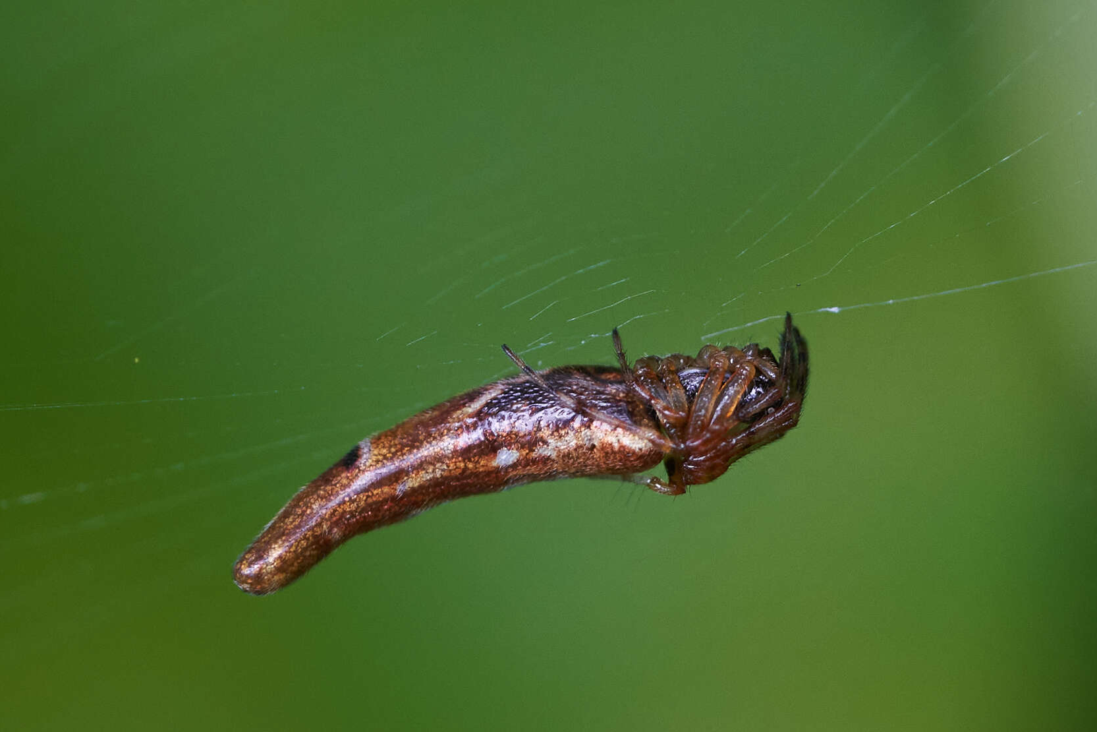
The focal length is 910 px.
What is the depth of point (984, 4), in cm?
3.0
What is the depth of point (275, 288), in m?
0.030
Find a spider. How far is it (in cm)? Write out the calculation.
Pixel: (544, 444)
Edge pixels: (236, 561), (808, 366)
Span in pixels = sqrt((808 - 236)^2 + (561 - 366)^2) = 604 px
Physical span ≈ 1.4 cm
Distance from the camera = focal length * physical span / span in pixels = 910 * 1.4 / 604 = 2.1 cm
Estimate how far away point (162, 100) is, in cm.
2.9
